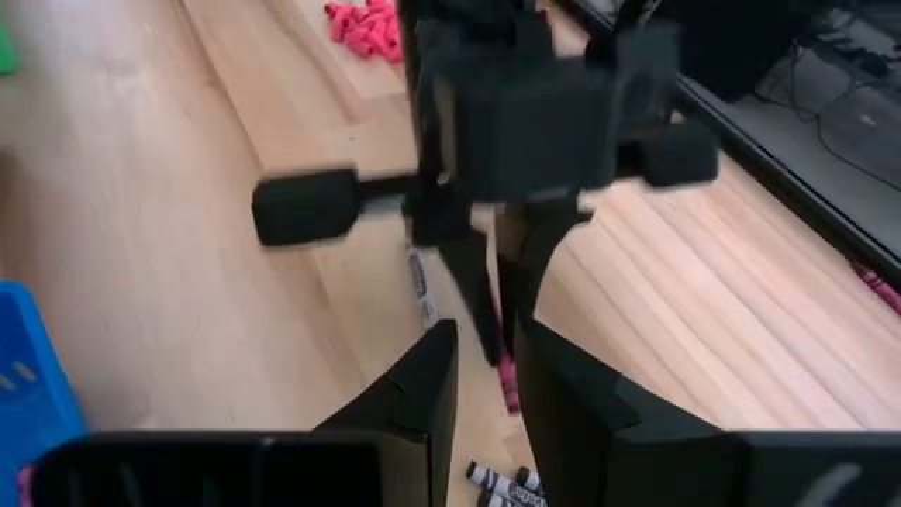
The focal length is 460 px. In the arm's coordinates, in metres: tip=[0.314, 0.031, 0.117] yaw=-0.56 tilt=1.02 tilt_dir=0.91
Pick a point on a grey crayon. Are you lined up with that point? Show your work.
Grey crayon: at (483, 476)
Where the gripper would land if lowered vertically: (422, 466)
Error right in the picture: about 0.027 m
Error up in the picture: about -0.004 m
Picture right, in the arm's axes = (cos(yaw), sin(yaw)) = (cos(-0.56), sin(-0.56)) = (0.847, -0.531)
Picture up, in the arm's axes = (-sin(yaw), cos(yaw)) = (0.531, 0.847)
Move = error right * picture right + error up * picture up = 0.027 * (0.847, -0.531) + (-0.004) * (0.531, 0.847) = (0.021, -0.018) m
Target = tip + move = (0.314, 0.031) + (0.021, -0.018) = (0.335, 0.013) m
Length of the move = sqrt(0.021^2 + (-0.018)^2) = 0.028 m
Lined up (within 0.02 m)? 0.028 >= 0.02, so no
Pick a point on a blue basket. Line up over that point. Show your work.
Blue basket: at (42, 421)
Where the gripper would land if lowered vertically: (422, 466)
Error right in the picture: about -0.164 m
Error up in the picture: about 0.009 m
Picture right, in the arm's axes = (cos(yaw), sin(yaw)) = (cos(-0.56), sin(-0.56)) = (0.847, -0.531)
Picture up, in the arm's axes = (-sin(yaw), cos(yaw)) = (0.531, 0.847)
Move = error right * picture right + error up * picture up = -0.164 * (0.847, -0.531) + 0.009 * (0.531, 0.847) = (-0.134, 0.095) m
Target = tip + move = (0.314, 0.031) + (-0.134, 0.095) = (0.180, 0.126) m
Length of the move = sqrt((-0.134)^2 + 0.095^2) = 0.164 m
Lined up before the move (within 0.02 m)? 0.164 >= 0.02, so no
